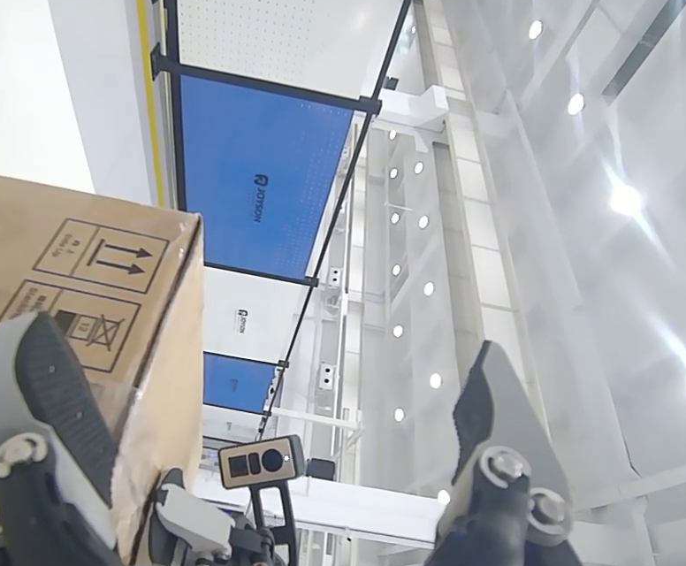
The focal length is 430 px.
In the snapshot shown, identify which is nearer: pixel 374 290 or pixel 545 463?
pixel 545 463

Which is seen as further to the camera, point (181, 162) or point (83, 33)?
point (181, 162)

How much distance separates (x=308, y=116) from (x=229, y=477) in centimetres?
224.1

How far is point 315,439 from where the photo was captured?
21.921ft

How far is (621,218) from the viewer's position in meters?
5.863

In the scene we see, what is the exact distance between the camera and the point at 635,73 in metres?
5.886

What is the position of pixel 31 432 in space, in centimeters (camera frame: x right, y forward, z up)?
(-5.9, 6.8, -2.8)

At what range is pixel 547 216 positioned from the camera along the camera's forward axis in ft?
21.911

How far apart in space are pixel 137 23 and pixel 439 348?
6.277 meters

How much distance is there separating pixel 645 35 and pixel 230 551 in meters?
7.240

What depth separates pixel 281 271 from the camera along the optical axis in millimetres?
3174

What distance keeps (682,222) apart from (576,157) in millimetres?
1792

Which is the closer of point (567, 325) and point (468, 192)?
point (567, 325)

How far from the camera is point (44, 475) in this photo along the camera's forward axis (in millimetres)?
63

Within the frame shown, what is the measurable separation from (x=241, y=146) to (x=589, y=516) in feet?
19.433

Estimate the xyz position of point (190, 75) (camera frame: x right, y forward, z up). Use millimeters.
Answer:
(-767, 2132, 1057)

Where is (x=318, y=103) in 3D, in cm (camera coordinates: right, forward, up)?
(-12.9, 225.9, 91.4)

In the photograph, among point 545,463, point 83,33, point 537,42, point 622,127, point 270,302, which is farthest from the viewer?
point 537,42

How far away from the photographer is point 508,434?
0.306 ft

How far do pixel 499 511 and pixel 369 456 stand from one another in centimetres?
734.8

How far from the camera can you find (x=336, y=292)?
26.130ft

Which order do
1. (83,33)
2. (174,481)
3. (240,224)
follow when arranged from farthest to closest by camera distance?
(240,224) → (83,33) → (174,481)

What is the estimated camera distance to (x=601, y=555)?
505.7 centimetres
